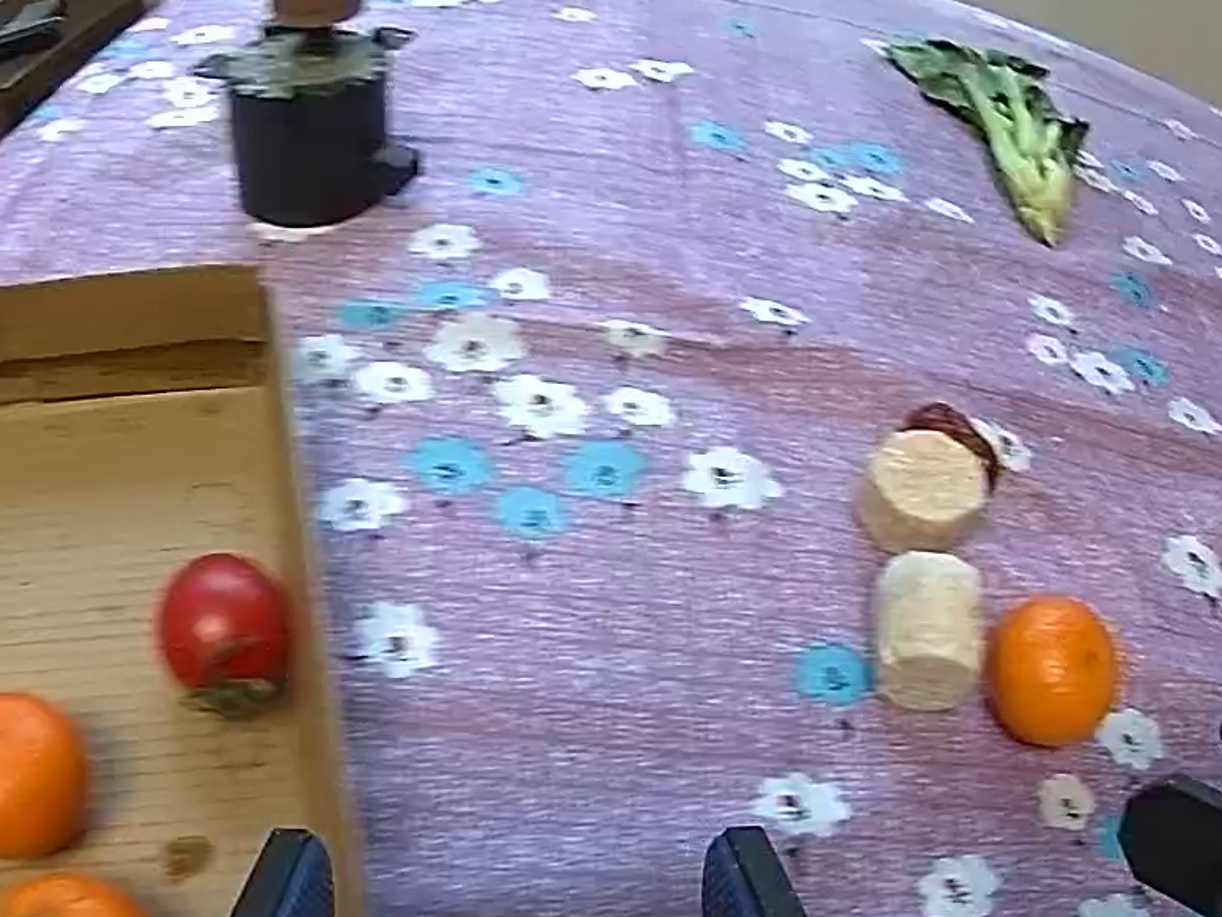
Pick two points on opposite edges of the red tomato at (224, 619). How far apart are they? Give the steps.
Real span ≈ 3.3 cm
Edges: (224, 554), (224, 713)
Span in pixels = 713 − 554 = 159 px
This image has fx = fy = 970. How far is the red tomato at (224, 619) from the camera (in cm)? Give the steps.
Distance from the camera = focal length × real span / span in pixels = 970 × 3.3 / 159 = 20.1 cm
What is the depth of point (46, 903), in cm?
14.9
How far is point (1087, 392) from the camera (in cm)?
29.7
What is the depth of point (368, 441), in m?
0.257
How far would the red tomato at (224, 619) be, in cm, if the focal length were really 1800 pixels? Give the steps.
Distance from the camera = focal length × real span / span in pixels = 1800 × 3.3 / 159 = 37.4 cm
